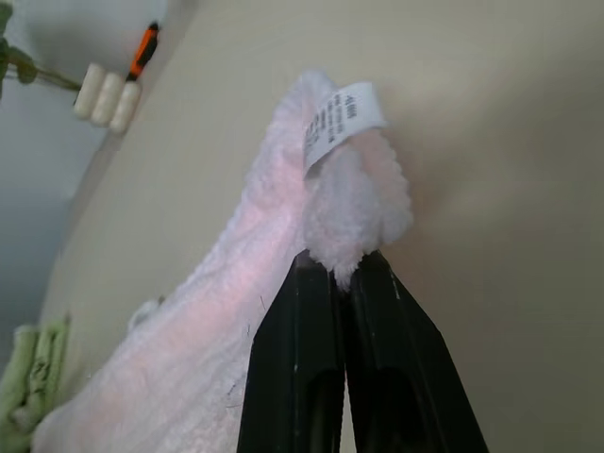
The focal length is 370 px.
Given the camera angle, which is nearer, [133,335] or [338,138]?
[338,138]

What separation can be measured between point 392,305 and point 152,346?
0.620ft

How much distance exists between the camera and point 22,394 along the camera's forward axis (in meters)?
0.45

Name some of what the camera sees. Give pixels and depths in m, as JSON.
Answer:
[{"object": "plant pot", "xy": [107, 97], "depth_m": 0.594}]

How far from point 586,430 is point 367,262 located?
0.203 feet

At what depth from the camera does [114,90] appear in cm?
59.9

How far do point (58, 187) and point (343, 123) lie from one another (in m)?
0.96

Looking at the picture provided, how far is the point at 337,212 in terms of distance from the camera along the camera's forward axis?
7.7 centimetres

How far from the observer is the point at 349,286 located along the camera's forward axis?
7.1 cm

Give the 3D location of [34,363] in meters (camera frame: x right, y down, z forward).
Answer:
(-0.342, 0.181, 0.476)

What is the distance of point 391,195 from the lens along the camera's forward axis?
0.309 ft

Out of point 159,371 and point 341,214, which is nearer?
point 341,214

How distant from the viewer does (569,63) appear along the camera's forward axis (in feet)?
0.34

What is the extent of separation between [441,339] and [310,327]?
0.02m

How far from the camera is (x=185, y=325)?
0.635 ft

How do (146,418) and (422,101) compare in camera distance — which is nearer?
(422,101)

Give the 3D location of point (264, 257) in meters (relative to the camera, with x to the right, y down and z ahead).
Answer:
(-0.013, 0.013, 0.147)

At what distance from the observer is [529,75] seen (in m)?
0.11
